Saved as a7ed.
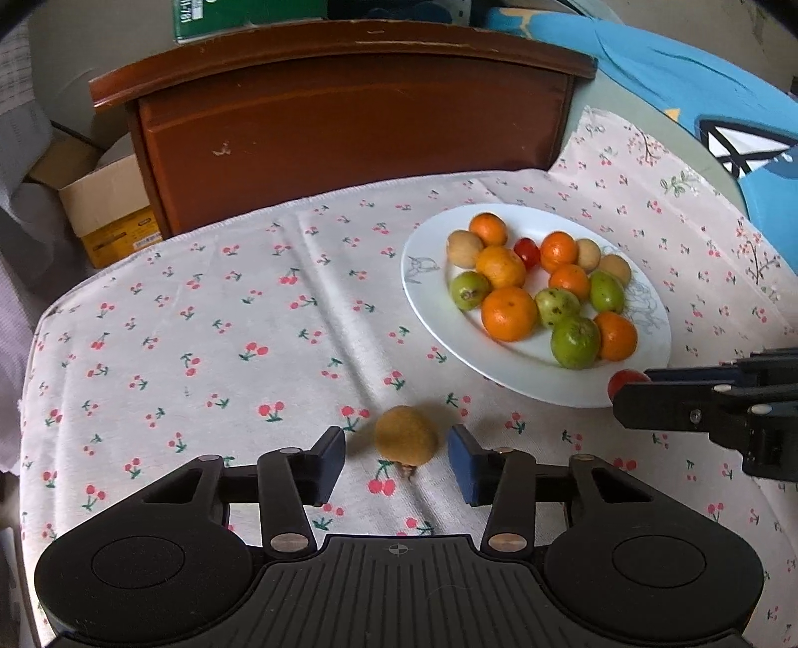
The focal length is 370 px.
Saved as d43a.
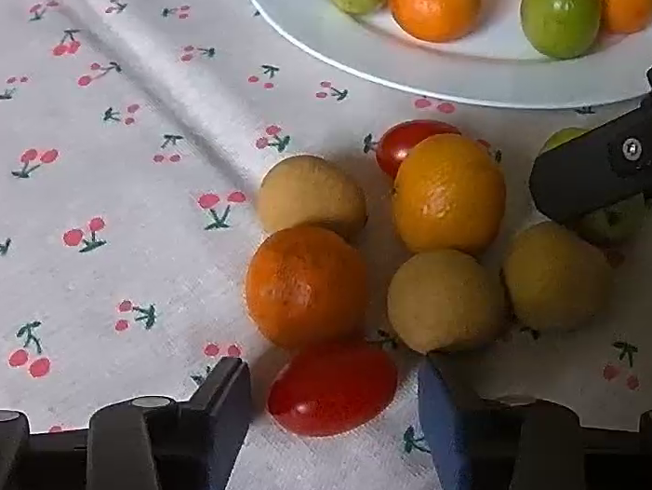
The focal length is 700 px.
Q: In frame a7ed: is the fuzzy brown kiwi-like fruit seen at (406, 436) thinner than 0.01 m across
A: Nope.
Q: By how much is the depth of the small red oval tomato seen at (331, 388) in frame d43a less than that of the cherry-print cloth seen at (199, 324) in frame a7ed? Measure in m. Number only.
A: 0.07
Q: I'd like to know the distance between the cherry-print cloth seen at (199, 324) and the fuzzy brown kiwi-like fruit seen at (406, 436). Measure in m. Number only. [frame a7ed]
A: 0.16
